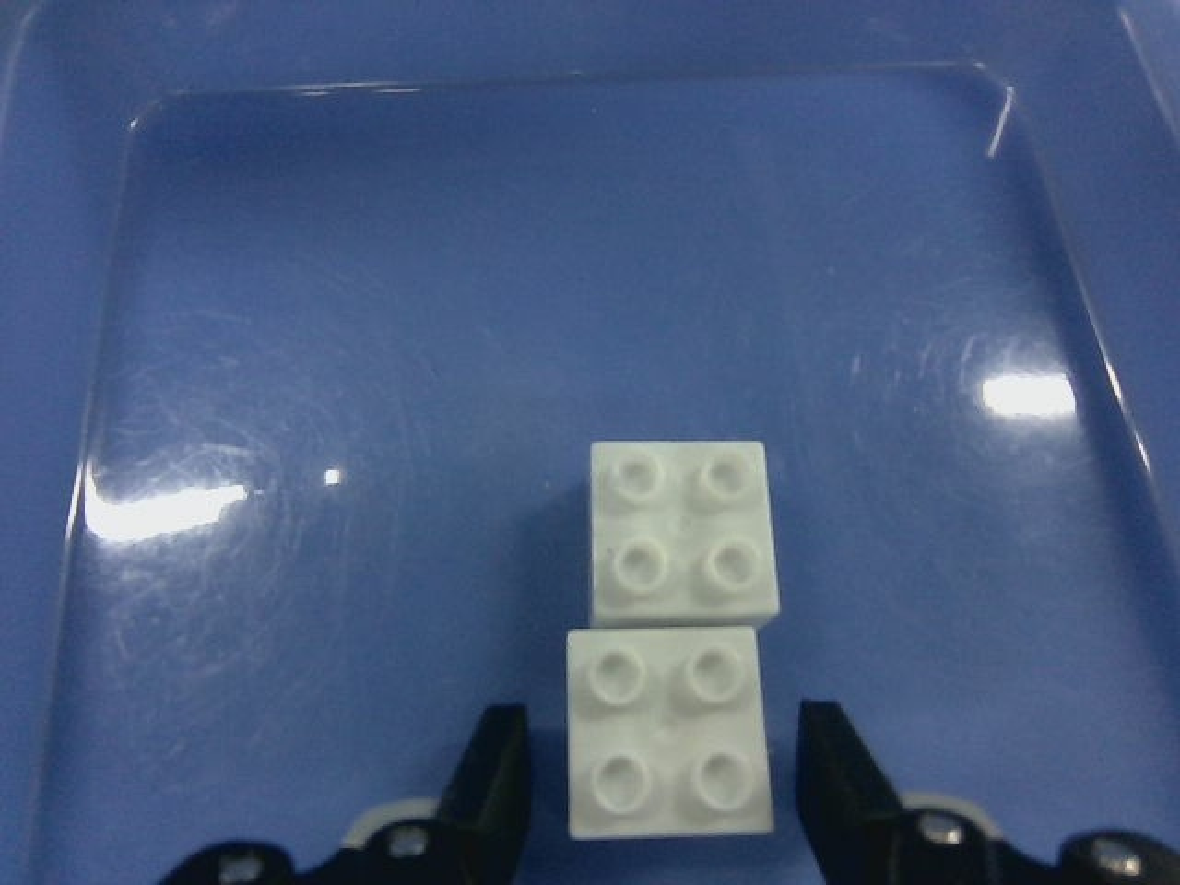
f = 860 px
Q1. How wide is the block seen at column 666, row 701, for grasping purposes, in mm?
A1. 31

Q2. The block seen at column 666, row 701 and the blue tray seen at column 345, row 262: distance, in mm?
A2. 119

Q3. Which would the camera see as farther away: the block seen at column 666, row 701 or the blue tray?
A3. blue tray

